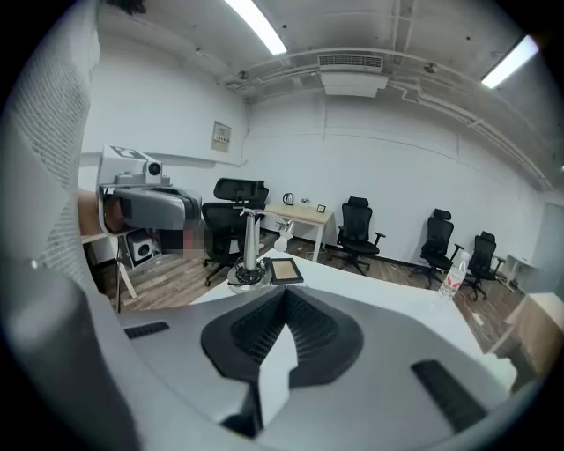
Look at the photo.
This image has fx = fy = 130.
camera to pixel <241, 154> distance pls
2.97 meters
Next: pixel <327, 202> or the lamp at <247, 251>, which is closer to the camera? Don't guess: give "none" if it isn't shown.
The lamp at <247, 251>
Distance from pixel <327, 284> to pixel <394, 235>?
2.37 meters
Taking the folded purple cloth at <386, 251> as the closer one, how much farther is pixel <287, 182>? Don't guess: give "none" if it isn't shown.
none
